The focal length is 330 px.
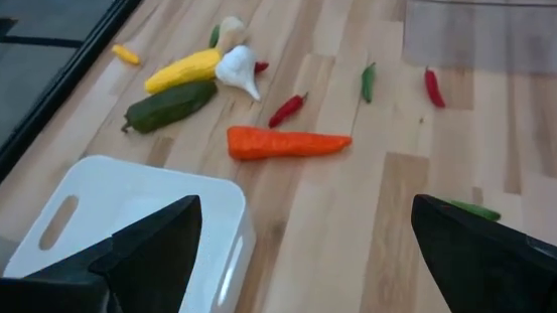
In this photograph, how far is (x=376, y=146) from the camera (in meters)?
0.378

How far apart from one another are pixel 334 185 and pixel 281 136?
0.271ft

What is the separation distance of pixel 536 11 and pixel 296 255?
0.464m

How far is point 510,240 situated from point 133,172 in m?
0.316

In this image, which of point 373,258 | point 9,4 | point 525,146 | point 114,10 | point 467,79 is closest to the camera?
point 373,258

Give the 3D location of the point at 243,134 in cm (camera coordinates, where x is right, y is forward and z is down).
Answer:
(-4.1, 37.9, -2.6)

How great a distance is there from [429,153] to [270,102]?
207mm

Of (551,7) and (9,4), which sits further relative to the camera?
(9,4)

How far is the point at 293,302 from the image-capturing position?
307 mm

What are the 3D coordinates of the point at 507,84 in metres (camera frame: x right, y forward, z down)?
(0.277, 0.392, -0.088)

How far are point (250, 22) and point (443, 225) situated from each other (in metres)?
0.513

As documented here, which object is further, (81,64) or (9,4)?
(9,4)

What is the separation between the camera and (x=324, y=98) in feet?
1.402

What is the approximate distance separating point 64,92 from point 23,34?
2.411 metres

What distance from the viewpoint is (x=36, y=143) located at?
1.556 ft

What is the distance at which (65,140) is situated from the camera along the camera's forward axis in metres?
0.466

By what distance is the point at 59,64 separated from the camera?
2.027m

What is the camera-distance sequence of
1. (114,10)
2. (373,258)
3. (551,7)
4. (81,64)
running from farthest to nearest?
(114,10) → (81,64) → (551,7) → (373,258)

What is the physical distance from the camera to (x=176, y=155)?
1.374 ft

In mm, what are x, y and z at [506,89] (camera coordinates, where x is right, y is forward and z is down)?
(273, 389, -81)

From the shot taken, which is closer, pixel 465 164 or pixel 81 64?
pixel 465 164

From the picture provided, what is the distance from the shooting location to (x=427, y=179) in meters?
0.348

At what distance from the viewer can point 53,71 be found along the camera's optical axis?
6.565 feet
